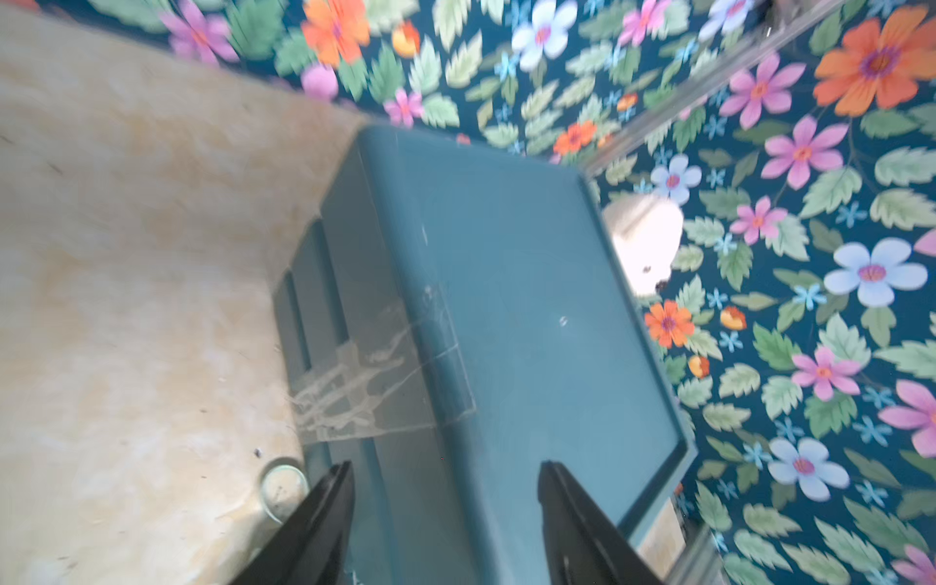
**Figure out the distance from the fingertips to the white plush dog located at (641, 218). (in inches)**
16.6 in

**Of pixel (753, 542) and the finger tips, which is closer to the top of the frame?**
the finger tips

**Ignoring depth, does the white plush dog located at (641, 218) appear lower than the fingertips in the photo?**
no

